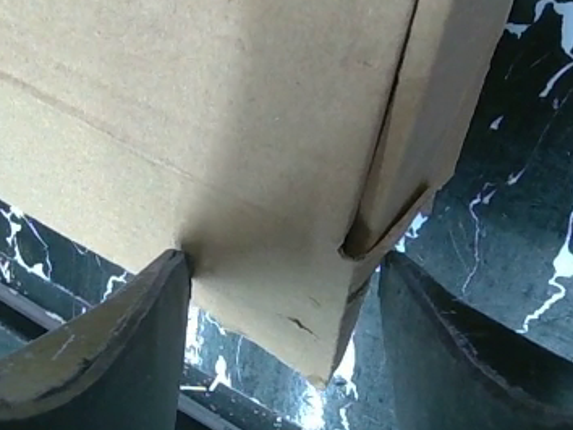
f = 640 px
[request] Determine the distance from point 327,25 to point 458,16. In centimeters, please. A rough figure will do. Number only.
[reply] 2
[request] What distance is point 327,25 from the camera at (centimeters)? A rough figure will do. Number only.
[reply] 10
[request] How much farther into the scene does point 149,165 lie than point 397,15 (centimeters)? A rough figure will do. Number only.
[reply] 4
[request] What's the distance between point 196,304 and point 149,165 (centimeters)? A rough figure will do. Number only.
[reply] 4
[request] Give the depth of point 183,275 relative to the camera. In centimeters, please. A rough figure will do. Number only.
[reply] 14
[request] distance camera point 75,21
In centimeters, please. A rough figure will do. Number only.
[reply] 13
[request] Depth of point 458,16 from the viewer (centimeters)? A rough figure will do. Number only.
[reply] 10
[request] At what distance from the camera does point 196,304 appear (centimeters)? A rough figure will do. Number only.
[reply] 15
